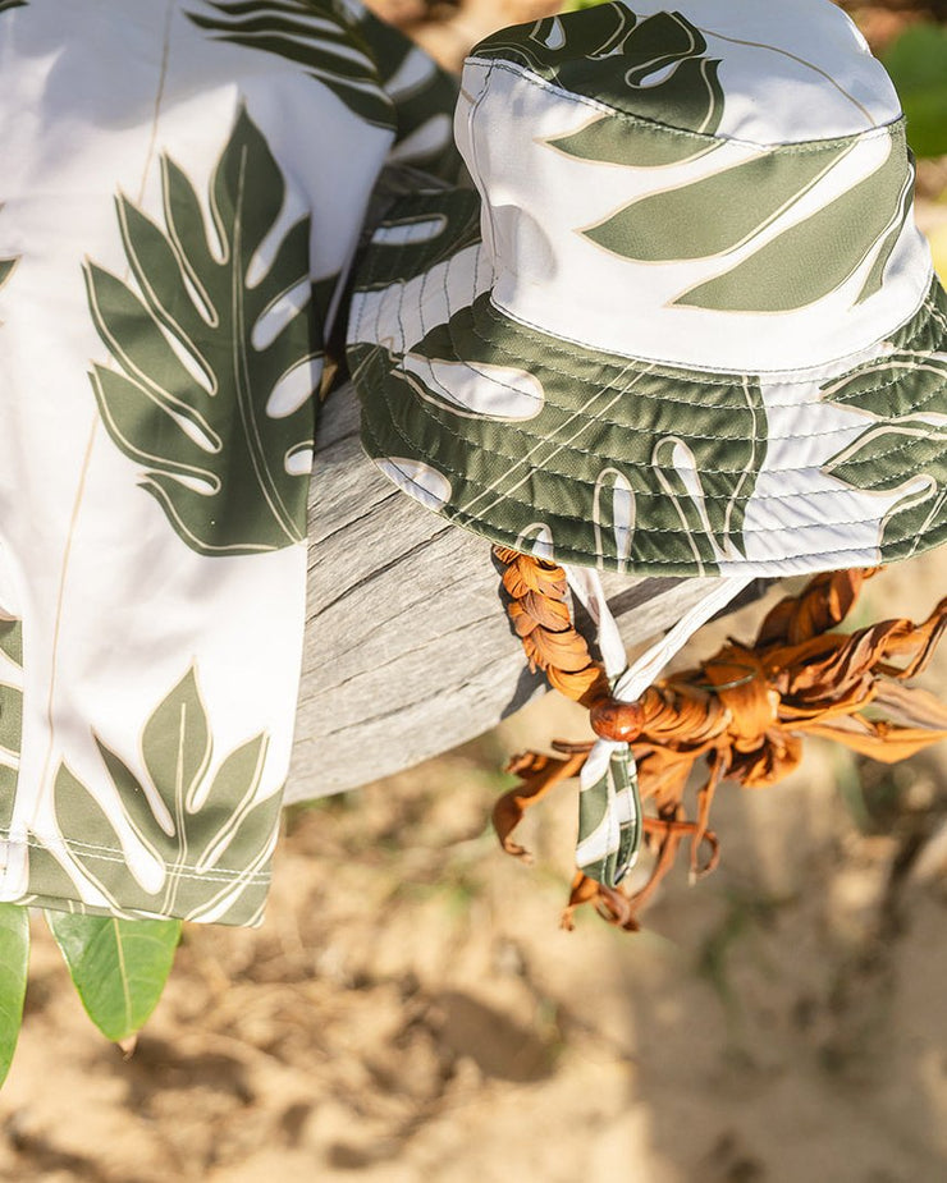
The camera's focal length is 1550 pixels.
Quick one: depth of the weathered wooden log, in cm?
62.5 centimeters.
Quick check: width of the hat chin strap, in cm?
1.1 centimeters.
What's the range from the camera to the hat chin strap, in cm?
60.7 centimeters.
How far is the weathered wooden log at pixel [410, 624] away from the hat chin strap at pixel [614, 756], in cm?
9.8 centimeters.
